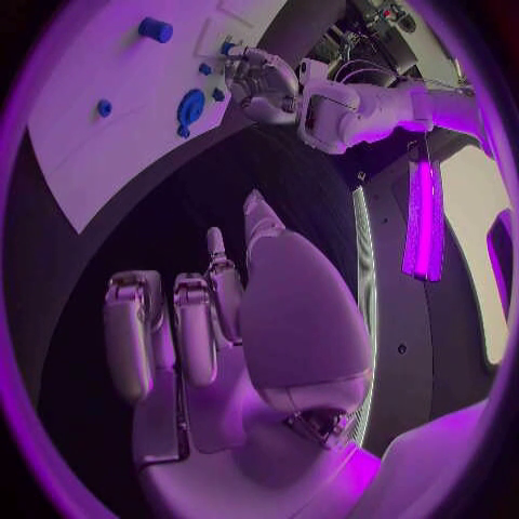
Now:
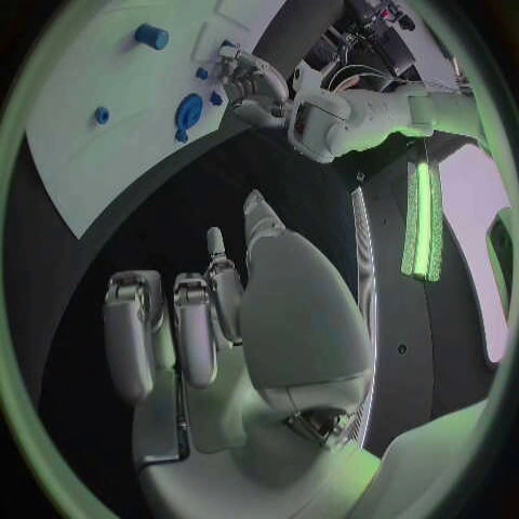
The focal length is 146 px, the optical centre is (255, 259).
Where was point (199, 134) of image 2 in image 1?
[201, 130]
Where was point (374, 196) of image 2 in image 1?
[375, 195]
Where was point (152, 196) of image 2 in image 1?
[153, 192]
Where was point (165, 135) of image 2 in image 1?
[167, 130]
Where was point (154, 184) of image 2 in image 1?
[154, 180]
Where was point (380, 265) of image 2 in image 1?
[380, 265]
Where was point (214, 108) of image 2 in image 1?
[216, 104]
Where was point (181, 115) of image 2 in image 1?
[183, 110]
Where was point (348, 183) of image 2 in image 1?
[349, 182]
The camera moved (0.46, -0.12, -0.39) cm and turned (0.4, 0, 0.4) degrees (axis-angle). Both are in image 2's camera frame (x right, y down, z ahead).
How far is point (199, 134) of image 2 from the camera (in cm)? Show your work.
In image 1: (201, 130)
Lens distortion: too large to triangulate
Estimated depth ~ 29.7 cm
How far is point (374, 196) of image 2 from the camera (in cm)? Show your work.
In image 1: (375, 195)
Lens distortion: too large to triangulate
Estimated depth ~ 173.5 cm
